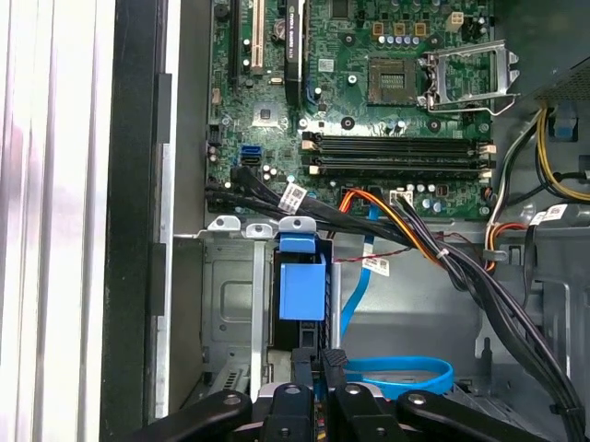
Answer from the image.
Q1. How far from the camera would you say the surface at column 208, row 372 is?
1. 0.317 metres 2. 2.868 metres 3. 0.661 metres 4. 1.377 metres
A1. 1

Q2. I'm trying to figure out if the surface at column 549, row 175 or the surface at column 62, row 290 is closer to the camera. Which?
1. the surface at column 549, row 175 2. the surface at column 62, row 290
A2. 1

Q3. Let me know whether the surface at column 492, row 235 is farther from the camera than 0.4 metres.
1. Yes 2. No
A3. 2

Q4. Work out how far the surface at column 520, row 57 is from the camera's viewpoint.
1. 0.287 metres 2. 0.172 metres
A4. 1

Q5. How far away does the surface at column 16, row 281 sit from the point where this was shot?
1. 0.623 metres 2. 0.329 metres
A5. 2

